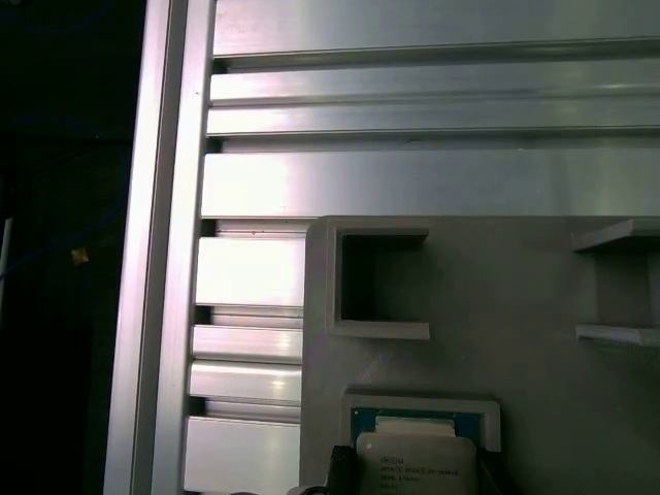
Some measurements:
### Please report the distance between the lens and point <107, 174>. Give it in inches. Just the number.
42.2

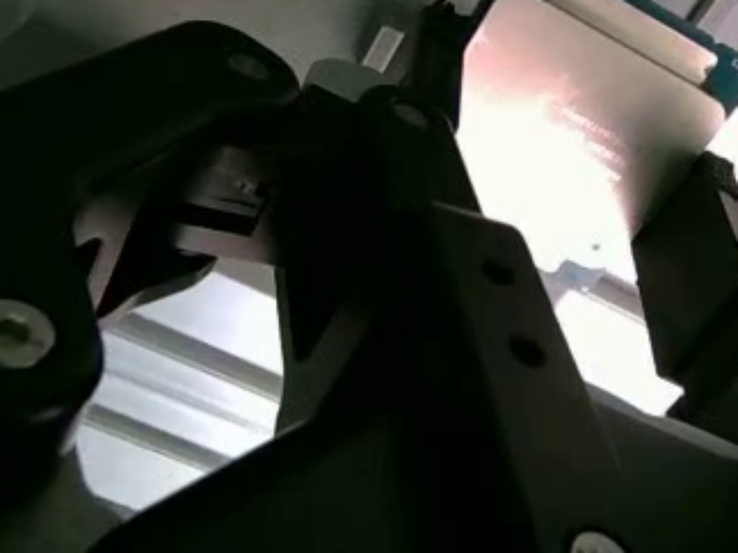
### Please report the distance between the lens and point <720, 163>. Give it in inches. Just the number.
5.6

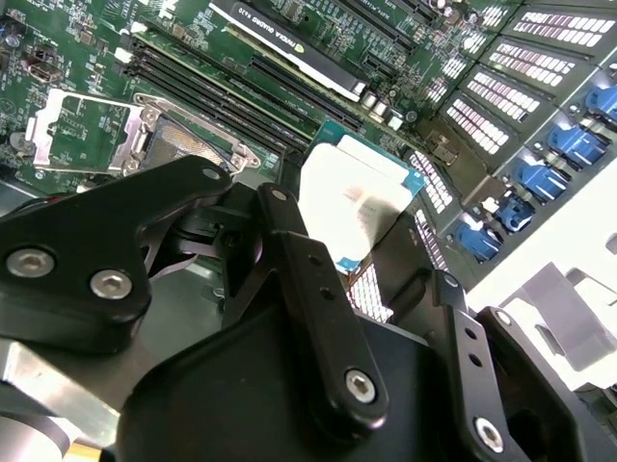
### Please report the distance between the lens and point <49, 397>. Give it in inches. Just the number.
2.4

